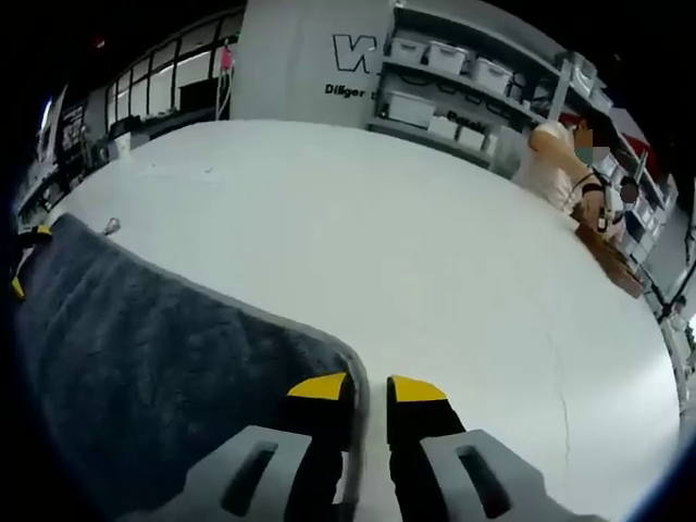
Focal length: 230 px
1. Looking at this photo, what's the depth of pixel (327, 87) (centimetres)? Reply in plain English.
Depth: 179.4 cm.
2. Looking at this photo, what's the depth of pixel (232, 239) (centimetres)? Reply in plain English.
Depth: 20.7 cm.
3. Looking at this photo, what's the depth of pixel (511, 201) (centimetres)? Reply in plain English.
Depth: 47.8 cm.
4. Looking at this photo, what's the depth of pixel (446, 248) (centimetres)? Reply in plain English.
Depth: 24.9 cm.
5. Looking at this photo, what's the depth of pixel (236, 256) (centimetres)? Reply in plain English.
Depth: 19.0 cm.
